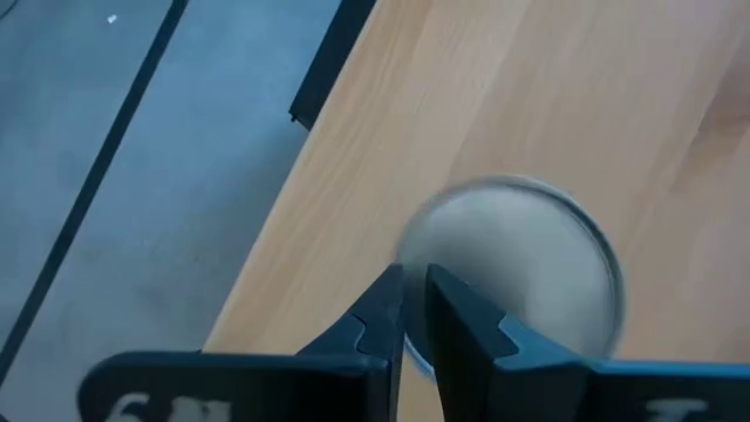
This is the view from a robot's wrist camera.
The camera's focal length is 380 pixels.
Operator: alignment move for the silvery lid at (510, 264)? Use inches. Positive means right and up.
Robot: [1.1, 0.2]
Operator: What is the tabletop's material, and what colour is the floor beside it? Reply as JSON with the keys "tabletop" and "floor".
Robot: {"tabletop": "wood", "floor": "bluish grey"}
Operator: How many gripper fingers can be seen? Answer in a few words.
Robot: Two fingers
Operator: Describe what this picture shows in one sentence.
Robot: A dark two-fingered gripper is over a round, pale grey object with a rim, which sits on a light wooden tabletop near its edge, with a grey floor visible beyond.
